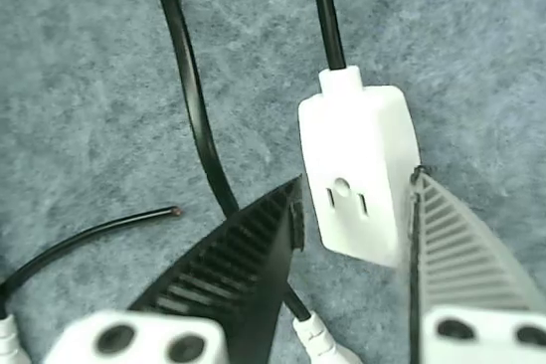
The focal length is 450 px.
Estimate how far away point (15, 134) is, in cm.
15.3
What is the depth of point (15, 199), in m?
0.160
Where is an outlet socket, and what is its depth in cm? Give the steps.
Position in the image: (358, 175)
Edge pixels: (345, 68), (381, 265)
Size in the image = √((381 − 345)² + (265 − 68)²) = 200 px
Actual size ≈ 5.3 cm
Distance from the camera = focal length × actual size / size in the image = 450 × 5.3 / 200 = 11.9 cm
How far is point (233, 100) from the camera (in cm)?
14.4
